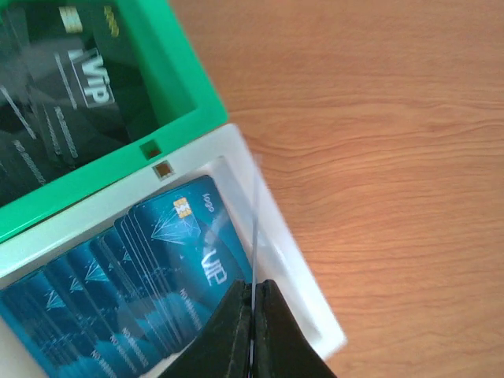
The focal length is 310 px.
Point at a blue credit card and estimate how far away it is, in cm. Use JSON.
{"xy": [113, 346], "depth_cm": 17.7}
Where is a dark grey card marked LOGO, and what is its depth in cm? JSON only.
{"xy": [91, 75], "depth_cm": 16.8}
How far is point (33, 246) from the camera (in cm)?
11.2
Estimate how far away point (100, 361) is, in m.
0.176
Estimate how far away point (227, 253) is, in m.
0.190
